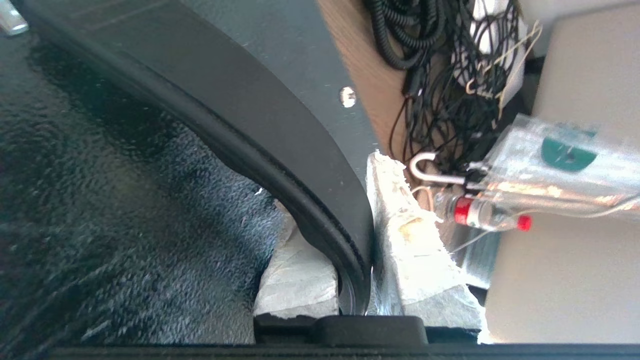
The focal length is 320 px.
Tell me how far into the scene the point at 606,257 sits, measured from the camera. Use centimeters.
Approximately 56.8 cm.
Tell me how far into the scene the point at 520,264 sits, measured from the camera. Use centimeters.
Approximately 67.3 cm.
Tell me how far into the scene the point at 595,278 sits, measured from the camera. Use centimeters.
Approximately 57.4 cm.
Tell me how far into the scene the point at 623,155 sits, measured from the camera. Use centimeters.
Approximately 53.4 cm.
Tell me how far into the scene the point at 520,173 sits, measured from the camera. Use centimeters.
Approximately 56.9 cm.
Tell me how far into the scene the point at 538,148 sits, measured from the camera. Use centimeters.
Approximately 56.5 cm.
